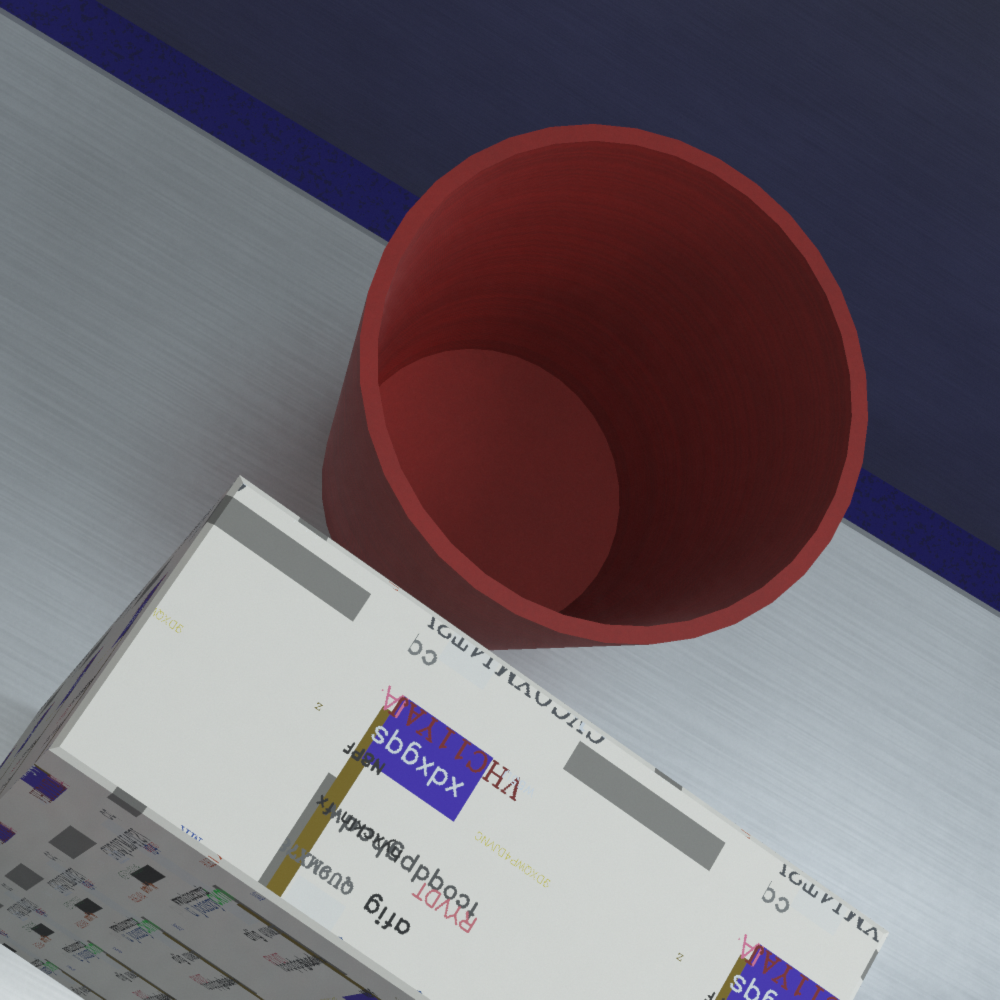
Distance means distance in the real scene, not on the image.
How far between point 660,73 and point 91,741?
0.761 metres

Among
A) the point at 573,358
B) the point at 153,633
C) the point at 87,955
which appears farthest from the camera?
the point at 573,358

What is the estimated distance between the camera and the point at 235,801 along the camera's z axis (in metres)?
0.284

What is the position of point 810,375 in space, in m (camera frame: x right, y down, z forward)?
(0.054, -0.022, 0.445)

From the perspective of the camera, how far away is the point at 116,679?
0.283 meters

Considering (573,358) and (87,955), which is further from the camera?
(573,358)

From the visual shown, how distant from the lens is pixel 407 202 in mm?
1201

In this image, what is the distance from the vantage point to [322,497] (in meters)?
0.489

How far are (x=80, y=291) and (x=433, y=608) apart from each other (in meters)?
0.097

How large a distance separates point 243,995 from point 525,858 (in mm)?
75

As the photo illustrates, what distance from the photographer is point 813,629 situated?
1.688 feet

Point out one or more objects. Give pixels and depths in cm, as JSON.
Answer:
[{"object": "cup", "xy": [596, 396], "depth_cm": 50.2}]

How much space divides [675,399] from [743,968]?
199mm

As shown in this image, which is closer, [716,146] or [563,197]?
[563,197]

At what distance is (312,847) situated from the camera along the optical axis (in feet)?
0.937

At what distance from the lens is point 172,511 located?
18.93 inches

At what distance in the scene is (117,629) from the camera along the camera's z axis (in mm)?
340

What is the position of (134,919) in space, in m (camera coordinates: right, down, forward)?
(-0.050, 0.057, 0.347)
